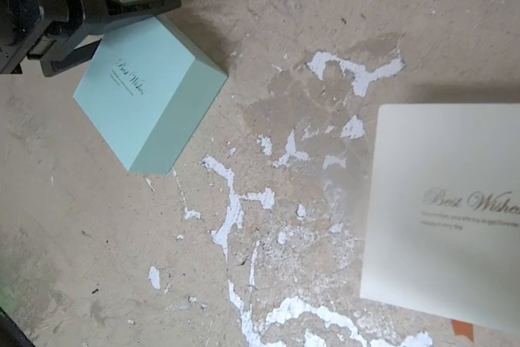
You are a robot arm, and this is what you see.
- Let's figure out how wide the mint box near column 153, row 95 is. Give it in cm. Format: JSON
- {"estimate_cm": 9.8}
- Compare the depth of the cream box near column 483, row 219 and the mint box near column 153, row 95. Which is farther? Format: JSON
- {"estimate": "mint box"}
